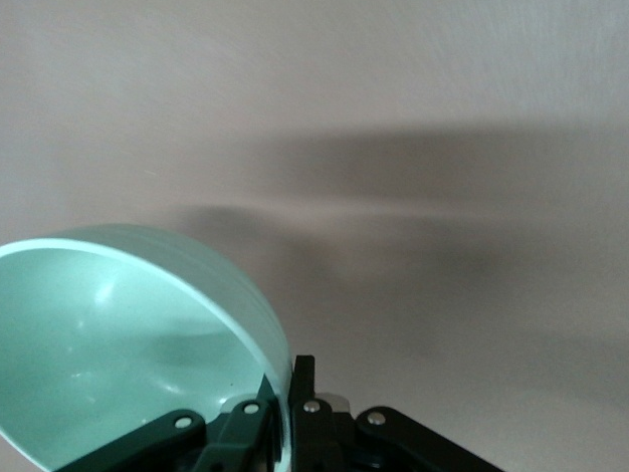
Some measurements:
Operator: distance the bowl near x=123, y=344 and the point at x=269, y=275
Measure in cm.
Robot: 8.1 cm
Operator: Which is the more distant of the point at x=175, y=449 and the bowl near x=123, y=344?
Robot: The bowl near x=123, y=344
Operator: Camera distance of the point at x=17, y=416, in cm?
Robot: 14.8 cm
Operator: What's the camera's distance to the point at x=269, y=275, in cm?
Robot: 22.2 cm
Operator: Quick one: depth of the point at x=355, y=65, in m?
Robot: 0.170 m
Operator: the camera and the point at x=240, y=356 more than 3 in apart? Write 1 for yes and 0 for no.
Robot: 1
